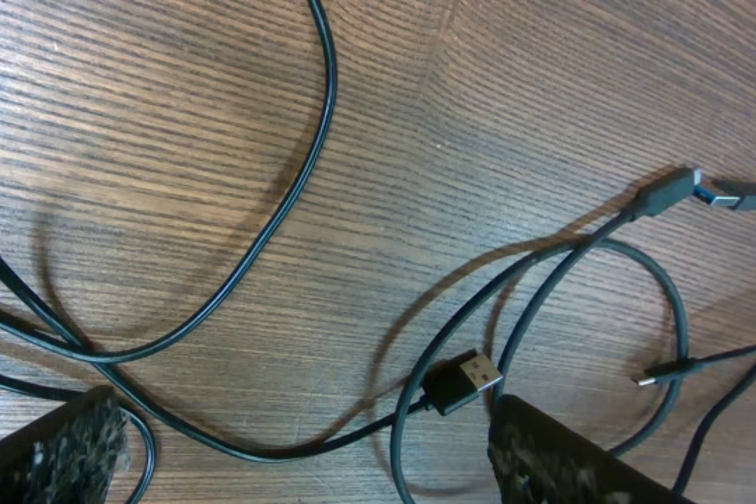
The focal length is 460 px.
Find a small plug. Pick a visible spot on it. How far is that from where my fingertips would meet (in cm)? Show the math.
Where the fingertips would meet: pixel (307, 414), depth ≈ 9.5 cm
Small plug: pixel (461, 377), depth ≈ 17.3 cm
Forward = object depth − fingertip depth = 17.3 − 9.5 = 7.8 cm
Right of the fingertips ≈ 5.8 cm
Down from the fingertips ≈ 1.4 cm
Total distance = √(forward² + right² + down²) = √(7.8² + 5.8² + 1.4²) = 9.8 cm
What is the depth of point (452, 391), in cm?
17.1
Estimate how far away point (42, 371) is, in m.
0.133
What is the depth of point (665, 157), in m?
0.185
